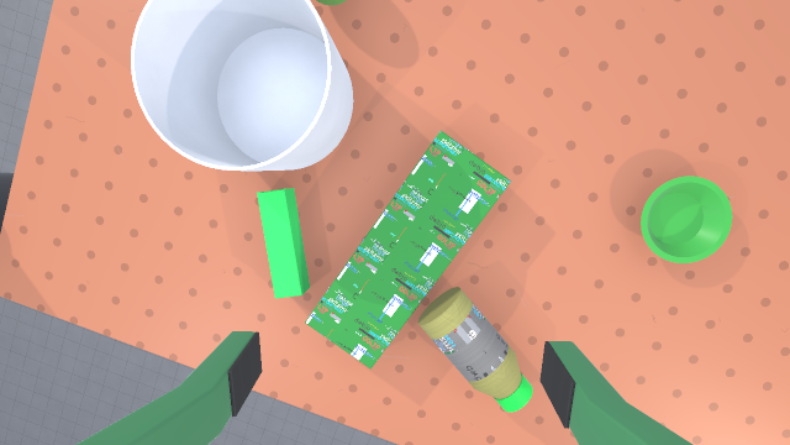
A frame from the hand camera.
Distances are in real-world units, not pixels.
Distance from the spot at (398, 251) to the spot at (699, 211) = 0.243 meters
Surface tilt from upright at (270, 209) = 90 degrees
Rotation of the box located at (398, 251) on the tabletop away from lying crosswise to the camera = 55 degrees
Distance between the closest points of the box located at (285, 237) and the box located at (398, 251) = 0.014 meters
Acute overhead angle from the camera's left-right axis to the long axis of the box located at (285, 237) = 82 degrees
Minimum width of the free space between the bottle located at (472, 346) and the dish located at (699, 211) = 0.133 meters
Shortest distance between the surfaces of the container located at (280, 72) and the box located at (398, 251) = 0.062 meters
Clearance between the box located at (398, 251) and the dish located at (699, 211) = 0.106 meters
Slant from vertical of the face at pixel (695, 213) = 89 degrees
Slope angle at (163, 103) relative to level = 89 degrees
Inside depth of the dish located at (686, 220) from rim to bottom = 0.012 meters
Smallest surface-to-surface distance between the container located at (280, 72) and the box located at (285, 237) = 0.014 meters
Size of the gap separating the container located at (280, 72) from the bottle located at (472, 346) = 0.151 meters
